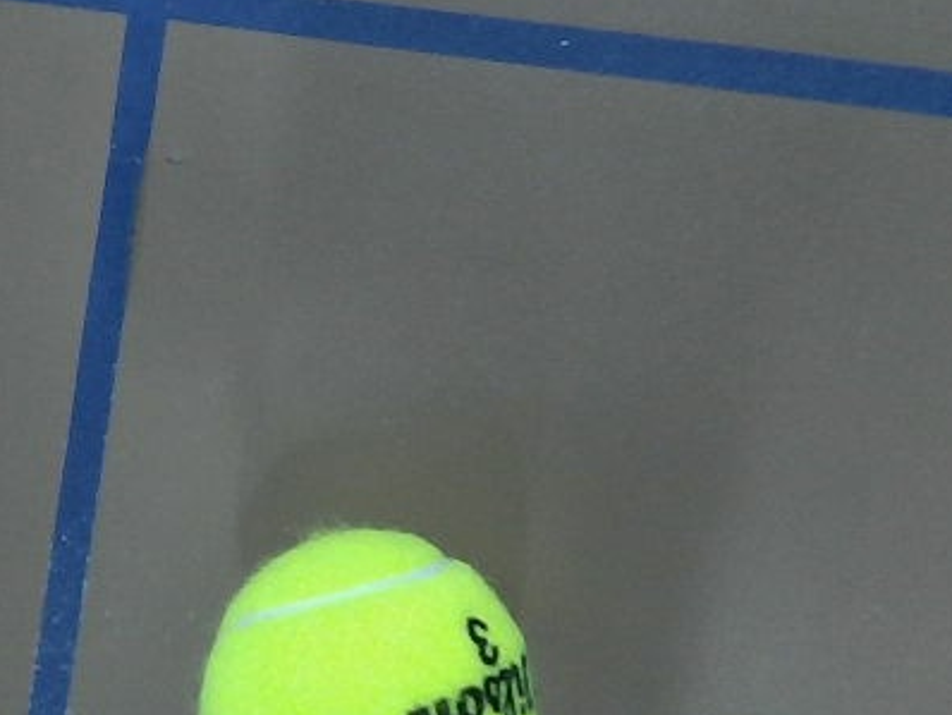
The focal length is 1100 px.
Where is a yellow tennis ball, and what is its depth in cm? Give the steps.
Pixel: (364, 706)
Edge pixels: (199, 701), (534, 701)
Span in pixels = 534 − 199 = 335 px
True span ≈ 6.1 cm
Distance from the camera = focal length × true span ÷ span in pixels = 1100 × 6.1 ÷ 335 = 20.0 cm
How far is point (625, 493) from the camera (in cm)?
23.7
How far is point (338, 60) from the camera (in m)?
0.24
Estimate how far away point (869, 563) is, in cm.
23.4
